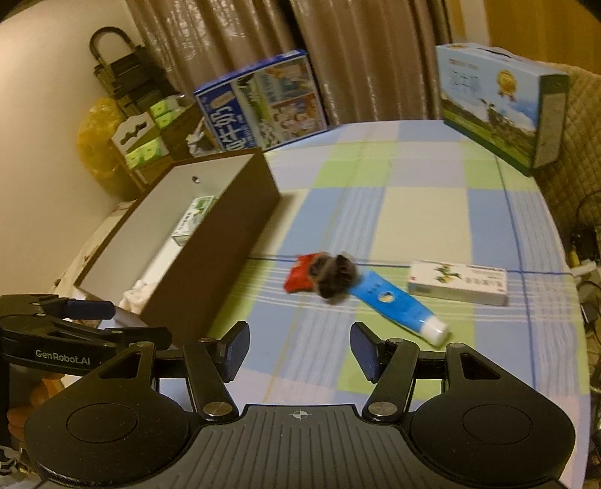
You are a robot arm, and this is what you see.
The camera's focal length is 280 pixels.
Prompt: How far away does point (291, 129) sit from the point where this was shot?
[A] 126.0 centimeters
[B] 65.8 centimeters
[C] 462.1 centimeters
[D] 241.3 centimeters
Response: [B] 65.8 centimeters

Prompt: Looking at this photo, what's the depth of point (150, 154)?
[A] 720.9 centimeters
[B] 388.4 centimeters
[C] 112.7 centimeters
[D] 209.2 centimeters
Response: [C] 112.7 centimeters

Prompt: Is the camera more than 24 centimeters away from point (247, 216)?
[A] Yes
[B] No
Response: [A] Yes

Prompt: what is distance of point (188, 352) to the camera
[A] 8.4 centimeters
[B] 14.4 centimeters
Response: [A] 8.4 centimeters

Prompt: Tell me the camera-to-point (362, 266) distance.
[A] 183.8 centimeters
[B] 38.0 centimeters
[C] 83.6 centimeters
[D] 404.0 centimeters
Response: [B] 38.0 centimeters

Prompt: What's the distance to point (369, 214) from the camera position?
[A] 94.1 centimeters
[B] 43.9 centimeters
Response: [B] 43.9 centimeters

